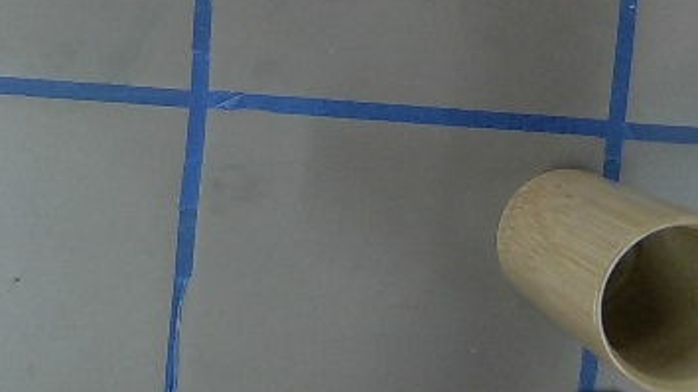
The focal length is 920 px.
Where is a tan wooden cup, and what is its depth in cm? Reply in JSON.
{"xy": [659, 286], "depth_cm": 48.3}
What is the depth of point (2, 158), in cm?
51.3
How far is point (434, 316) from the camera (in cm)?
52.6
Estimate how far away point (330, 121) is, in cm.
51.7
